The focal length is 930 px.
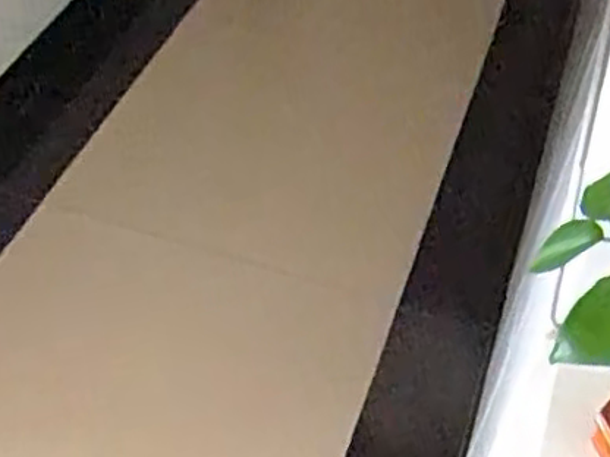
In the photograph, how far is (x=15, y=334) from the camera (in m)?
2.274

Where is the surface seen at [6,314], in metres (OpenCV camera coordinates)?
(-0.721, 0.211, 2.263)

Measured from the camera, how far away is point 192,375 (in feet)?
7.792

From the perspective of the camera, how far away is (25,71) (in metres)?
2.137

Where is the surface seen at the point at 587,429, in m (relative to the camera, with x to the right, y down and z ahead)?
(0.244, 0.174, 0.785)

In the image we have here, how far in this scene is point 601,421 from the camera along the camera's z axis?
75.4 centimetres

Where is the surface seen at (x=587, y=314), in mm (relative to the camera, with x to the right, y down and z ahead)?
(190, 58, 618)

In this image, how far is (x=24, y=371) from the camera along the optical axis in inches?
87.22

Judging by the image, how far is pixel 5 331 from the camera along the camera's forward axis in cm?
226.6

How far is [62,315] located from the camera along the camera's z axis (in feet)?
7.918

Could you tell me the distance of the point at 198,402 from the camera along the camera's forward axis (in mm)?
2185

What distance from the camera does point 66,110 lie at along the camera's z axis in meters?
2.229

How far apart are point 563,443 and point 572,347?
0.741 feet
